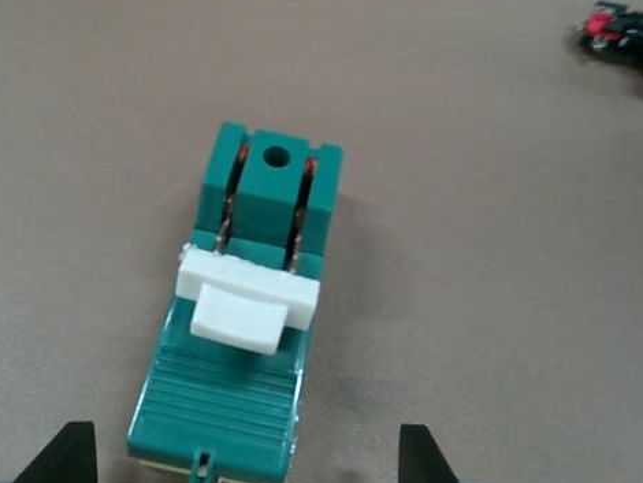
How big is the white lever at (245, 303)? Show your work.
Real size ≈ 3.7 cm
Endpoints: (176, 285), (310, 321)
Apparent size = √((310 - 176)² + (321 - 285)²) = 139 px
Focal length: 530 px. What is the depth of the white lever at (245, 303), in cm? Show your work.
Depth = focal length · real size / apparent size = 530 · 3.7 / 139 = 14.1 cm
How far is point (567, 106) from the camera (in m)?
0.268
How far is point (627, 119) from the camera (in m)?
0.267
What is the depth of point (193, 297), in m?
0.142
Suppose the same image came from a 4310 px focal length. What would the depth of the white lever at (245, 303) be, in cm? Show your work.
Depth = focal length · real size / apparent size = 4310 · 3.7 / 139 = 114.7 cm
